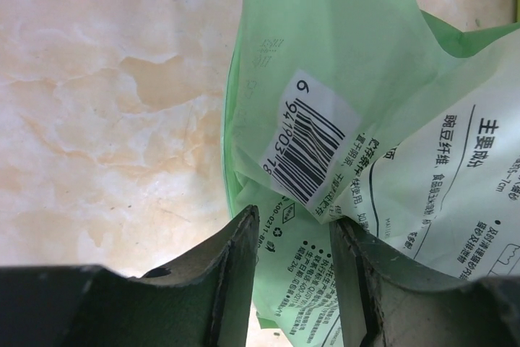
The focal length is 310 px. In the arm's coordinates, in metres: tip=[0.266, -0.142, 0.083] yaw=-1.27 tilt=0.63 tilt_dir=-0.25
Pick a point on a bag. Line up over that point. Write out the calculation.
Bag: at (417, 144)
Going straight down, the gripper lands at: (294, 214)
Offset right in the picture ≈ 0.032 m
Offset up in the picture ≈ 0.040 m
Picture right, in the arm's axes = (cos(yaw), sin(yaw)) = (cos(-1.27), sin(-1.27)) = (0.296, -0.955)
Picture up, in the arm's axes = (-sin(yaw), cos(yaw)) = (0.955, 0.296)
Move = offset right · picture right + offset up · picture up = 0.032 · (0.296, -0.955) + 0.040 · (0.955, 0.296) = (0.048, -0.019) m
New position = tip + move = (0.266, -0.142) + (0.048, -0.019) = (0.314, -0.161) m
Length of the move = √(0.048² + (-0.019)²) = 0.052 m
Lined up to begin with (within 0.02 m)? 0.052 ≥ 0.02, so no
